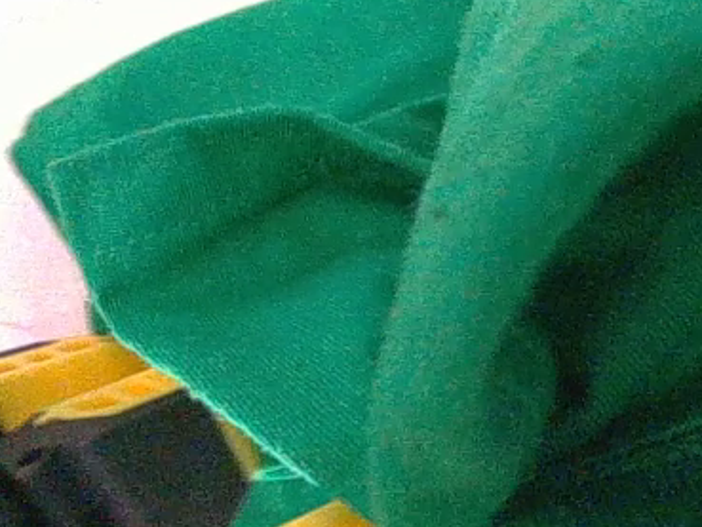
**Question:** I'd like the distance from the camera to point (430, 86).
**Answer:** 201 mm

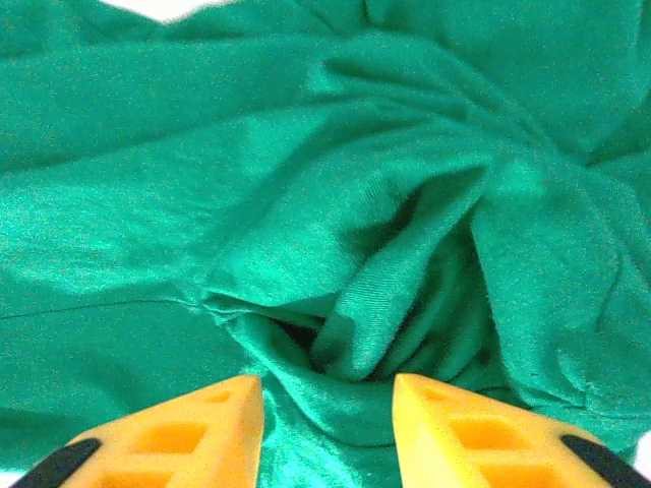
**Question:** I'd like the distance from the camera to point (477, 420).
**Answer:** 70 mm

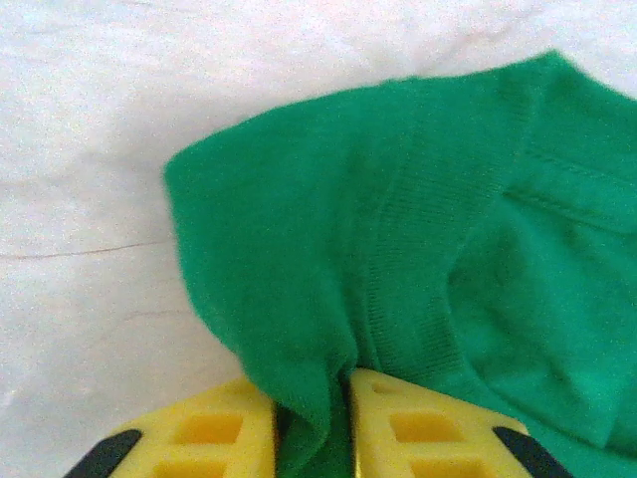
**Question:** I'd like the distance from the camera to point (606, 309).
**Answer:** 110 mm

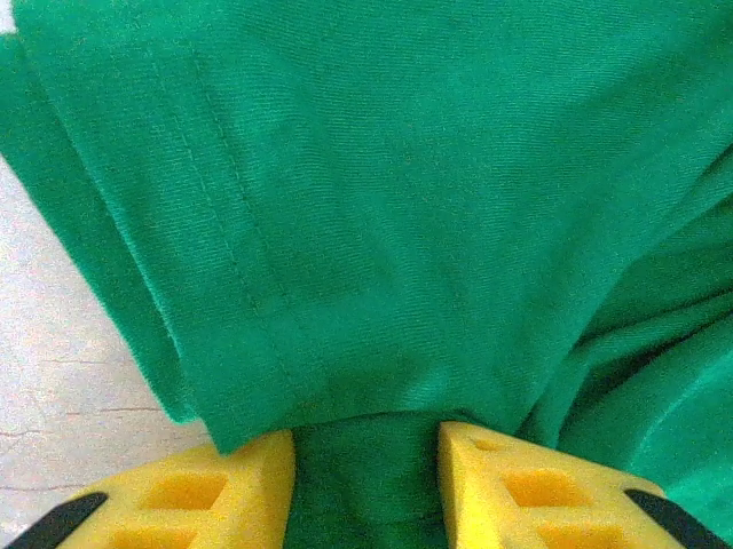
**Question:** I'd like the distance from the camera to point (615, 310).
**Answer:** 105 mm

